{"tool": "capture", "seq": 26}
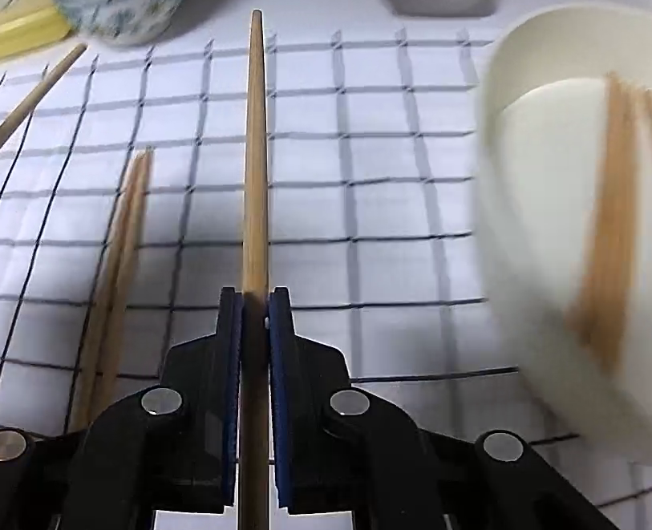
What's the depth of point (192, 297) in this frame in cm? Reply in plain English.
Looks like 25.1 cm.
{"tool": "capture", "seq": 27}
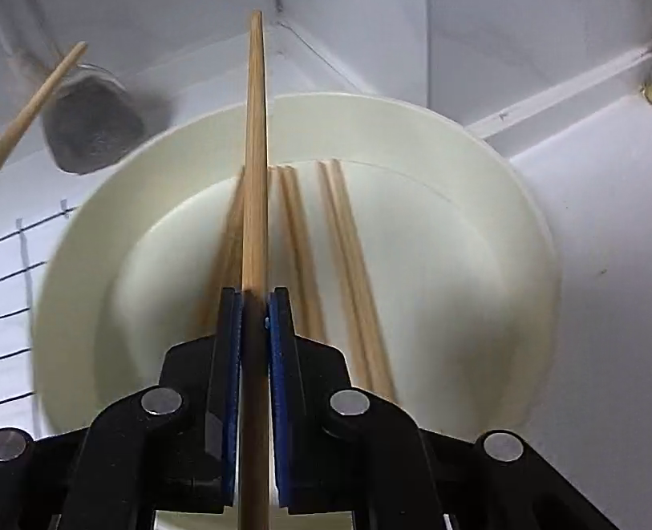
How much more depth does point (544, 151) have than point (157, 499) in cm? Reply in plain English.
I'd say 31.8 cm.
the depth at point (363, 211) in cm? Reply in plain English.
33.6 cm or so.
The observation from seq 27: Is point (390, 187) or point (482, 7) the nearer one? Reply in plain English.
The nearer one is point (482, 7).
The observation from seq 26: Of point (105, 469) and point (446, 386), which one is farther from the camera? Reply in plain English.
That's point (446, 386).
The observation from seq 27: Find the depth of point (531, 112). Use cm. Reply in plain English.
It's 35.9 cm away.
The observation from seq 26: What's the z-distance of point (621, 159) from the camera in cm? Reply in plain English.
It's 26.3 cm away.
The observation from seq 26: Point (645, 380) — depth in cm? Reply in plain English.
It's 19.9 cm away.
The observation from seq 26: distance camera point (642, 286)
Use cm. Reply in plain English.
It's roughly 22.3 cm from the lens.
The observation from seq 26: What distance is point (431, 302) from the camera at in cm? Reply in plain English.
About 25.0 cm from the camera.
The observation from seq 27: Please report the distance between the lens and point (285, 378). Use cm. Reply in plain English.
I'd estimate 9.0 cm.
